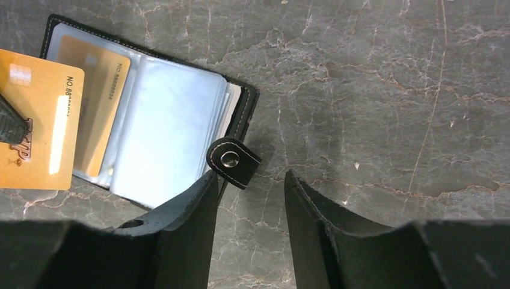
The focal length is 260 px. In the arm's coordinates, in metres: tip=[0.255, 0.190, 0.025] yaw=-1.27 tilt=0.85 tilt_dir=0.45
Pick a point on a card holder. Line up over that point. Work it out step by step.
Card holder: pixel (186, 106)
Spot straight below the gripper: (251, 174)
Error right in the picture ≈ -0.042 m
Error up in the picture ≈ 0.040 m
Picture right, in the arm's axes = (cos(yaw), sin(yaw)) = (cos(-1.27), sin(-1.27)) = (0.296, -0.955)
Picture up, in the arm's axes = (-sin(yaw), cos(yaw)) = (0.955, 0.296)
Move = error right × picture right + error up × picture up = -0.042 × (0.296, -0.955) + 0.040 × (0.955, 0.296) = (0.026, 0.052) m
New position = tip + move = (0.255, 0.190) + (0.026, 0.052) = (0.281, 0.242) m
Length of the move = √(0.026² + 0.052²) = 0.058 m
Lined up already (within 0.02 m)? 0.058 ≥ 0.02, so no
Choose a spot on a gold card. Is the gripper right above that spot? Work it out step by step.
Gold card: pixel (41, 83)
Spot straight below the gripper: (251, 174)
Error right in the picture ≈ -0.116 m
Error up in the picture ≈ 0.052 m
Picture right, in the arm's axes = (cos(yaw), sin(yaw)) = (cos(-1.27), sin(-1.27)) = (0.296, -0.955)
Picture up, in the arm's axes = (-sin(yaw), cos(yaw)) = (0.955, 0.296)
Move = error right × picture right + error up × picture up = -0.116 × (0.296, -0.955) + 0.052 × (0.955, 0.296) = (0.015, 0.126) m
New position = tip + move = (0.255, 0.190) + (0.015, 0.126) = (0.270, 0.316) m
Length of the move = √(0.015² + 0.126²) = 0.127 m
Lined up (within 0.02 m)? 0.127 ≥ 0.02, so no
